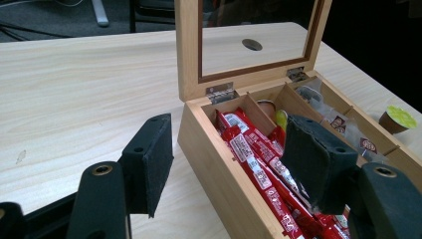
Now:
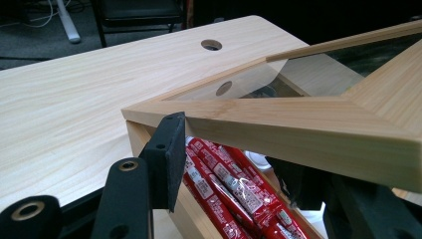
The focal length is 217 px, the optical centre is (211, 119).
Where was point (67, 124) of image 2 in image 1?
[114, 99]
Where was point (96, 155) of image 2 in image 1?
hidden
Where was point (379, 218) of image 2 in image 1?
on the gripper
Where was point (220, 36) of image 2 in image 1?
[260, 37]
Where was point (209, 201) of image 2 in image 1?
[268, 192]
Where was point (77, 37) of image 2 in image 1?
[105, 21]
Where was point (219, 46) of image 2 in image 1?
[259, 47]
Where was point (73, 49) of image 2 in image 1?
[100, 32]
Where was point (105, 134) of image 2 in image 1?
[151, 115]
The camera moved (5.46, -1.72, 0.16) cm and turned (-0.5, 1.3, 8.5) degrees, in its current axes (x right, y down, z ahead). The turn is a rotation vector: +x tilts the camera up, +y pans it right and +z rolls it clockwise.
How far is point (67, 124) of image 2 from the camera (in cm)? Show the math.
In image 1: (114, 99)
Lens distortion: small
Without the rotation = (114, 99) rotated by (0.5, -1.3, -8.5) degrees = (106, 112)
Parallax in x = 106 − 67 = 39 px
Pixels from centre = 106 − 211 = -105 px
Depth = (focal length × move right − pixels from centre × move ahead) ÷ parallax = (217 × 5.46 − (-105) × 0.16) ÷ 39 = (1184.82 − (-16.8)) ÷ 39 = 1201.62 ÷ 39 = 30.8 cm
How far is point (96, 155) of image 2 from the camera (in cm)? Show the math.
In image 1: hidden, so can't triangulate
Estimated depth ≈ 27.4 cm
